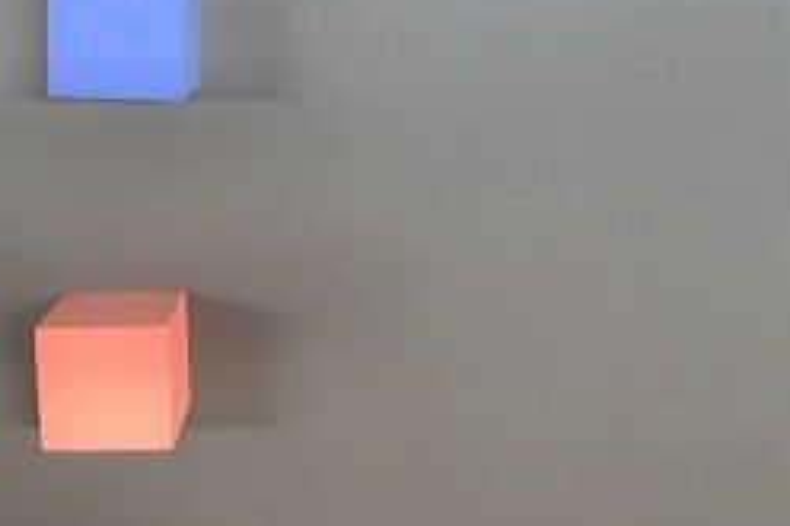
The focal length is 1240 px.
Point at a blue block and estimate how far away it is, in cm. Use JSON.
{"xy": [122, 20], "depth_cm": 54.2}
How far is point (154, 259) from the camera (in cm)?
62.4
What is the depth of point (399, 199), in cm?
61.8
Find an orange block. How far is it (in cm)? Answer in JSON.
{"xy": [109, 349], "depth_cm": 56.9}
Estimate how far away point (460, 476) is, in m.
0.642
